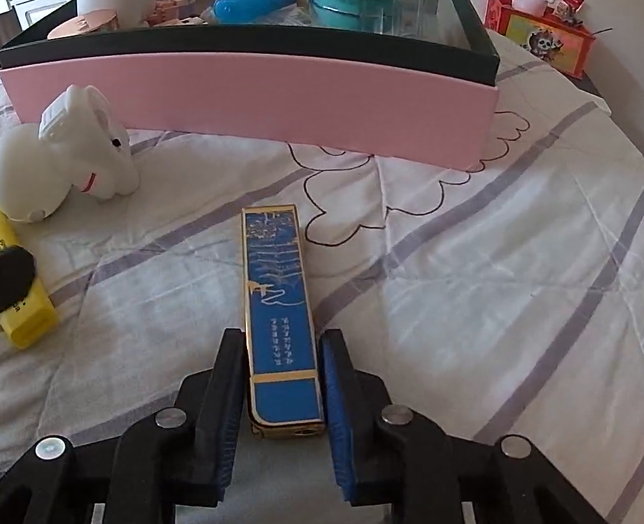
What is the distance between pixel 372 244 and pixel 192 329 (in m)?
0.071

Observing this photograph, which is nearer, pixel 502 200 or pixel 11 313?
pixel 11 313

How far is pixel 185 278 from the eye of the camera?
0.448 feet

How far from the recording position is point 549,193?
170mm

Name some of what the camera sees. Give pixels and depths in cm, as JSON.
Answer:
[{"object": "small red box", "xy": [541, 39], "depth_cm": 92.1}]

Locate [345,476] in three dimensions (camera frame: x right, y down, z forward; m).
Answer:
(0.005, 0.041, 0.068)

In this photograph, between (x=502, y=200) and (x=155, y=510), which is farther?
(x=502, y=200)

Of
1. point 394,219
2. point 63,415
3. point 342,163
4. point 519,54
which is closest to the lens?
point 63,415

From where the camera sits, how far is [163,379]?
0.371ft

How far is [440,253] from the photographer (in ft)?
0.481

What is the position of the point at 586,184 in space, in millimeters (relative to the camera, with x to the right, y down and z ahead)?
(142, -39, 176)

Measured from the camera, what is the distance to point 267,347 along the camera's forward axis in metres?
0.106

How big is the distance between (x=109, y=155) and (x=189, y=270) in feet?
0.194

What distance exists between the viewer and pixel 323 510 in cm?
9.2

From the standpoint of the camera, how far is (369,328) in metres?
0.128

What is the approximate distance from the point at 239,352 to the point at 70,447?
0.051m

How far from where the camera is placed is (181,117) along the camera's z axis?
183mm

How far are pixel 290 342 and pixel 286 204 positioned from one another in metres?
0.069
